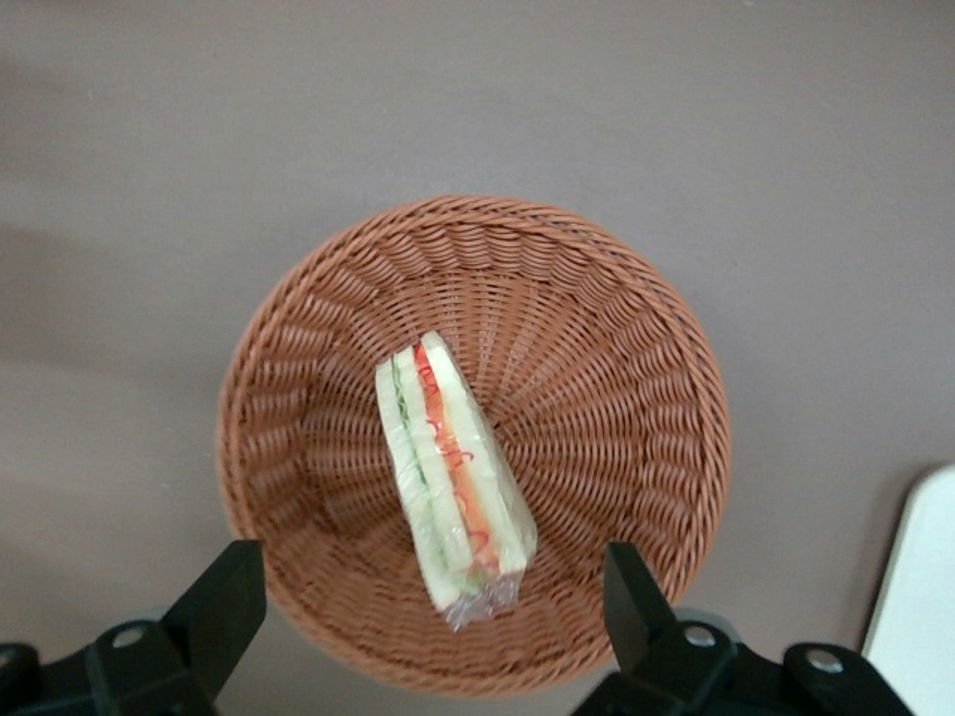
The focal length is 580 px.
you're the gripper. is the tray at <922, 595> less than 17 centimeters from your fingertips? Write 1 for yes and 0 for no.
0

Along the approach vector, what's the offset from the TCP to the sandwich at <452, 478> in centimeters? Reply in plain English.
That'd be 11.9 centimeters.

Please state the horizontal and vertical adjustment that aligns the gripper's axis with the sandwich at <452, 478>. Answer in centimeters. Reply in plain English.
You'd move 0.1 centimeters left and 2.3 centimeters down.

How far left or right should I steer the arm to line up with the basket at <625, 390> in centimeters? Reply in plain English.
From here, 10.5 centimeters right.

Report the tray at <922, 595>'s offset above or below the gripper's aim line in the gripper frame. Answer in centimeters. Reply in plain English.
Move the gripper 14.1 centimeters down.

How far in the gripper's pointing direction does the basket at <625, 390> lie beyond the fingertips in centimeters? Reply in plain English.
It's 20.6 centimeters.

